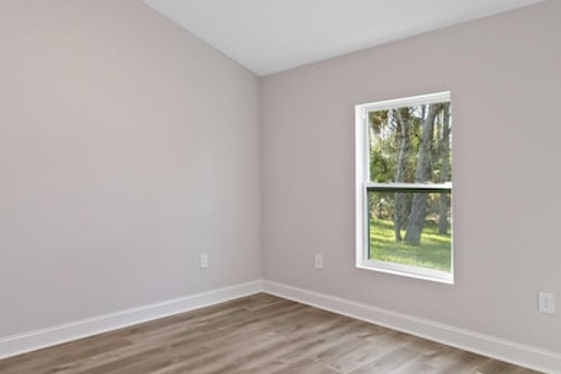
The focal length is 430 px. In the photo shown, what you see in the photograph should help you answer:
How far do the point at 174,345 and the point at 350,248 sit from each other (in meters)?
1.70

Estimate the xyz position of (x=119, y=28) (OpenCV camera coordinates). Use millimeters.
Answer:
(-1328, -1304, 3447)

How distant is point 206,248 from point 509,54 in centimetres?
290

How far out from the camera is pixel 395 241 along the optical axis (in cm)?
366

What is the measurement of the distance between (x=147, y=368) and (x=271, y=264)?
6.56 ft

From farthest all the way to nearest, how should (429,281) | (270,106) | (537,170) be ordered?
(270,106) > (429,281) > (537,170)

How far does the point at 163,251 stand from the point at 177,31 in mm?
1992

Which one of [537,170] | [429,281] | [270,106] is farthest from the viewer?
[270,106]

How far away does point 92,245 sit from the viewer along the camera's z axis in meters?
3.30

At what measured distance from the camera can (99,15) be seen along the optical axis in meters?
3.32

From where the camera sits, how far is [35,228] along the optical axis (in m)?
3.00

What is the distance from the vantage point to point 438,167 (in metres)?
3.36

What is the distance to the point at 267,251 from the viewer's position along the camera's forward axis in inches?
180

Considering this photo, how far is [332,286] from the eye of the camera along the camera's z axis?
400cm

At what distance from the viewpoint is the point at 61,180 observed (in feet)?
10.3

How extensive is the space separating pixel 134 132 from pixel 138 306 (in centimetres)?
147

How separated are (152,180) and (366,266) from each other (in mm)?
2001

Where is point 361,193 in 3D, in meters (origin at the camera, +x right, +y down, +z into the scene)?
(0.71, 0.06, 3.86)

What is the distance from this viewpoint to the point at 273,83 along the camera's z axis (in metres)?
4.47

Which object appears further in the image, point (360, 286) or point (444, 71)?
point (360, 286)

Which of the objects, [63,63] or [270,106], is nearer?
[63,63]

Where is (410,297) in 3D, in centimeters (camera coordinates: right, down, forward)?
(100, 86, 342)

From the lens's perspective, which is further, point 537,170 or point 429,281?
point 429,281
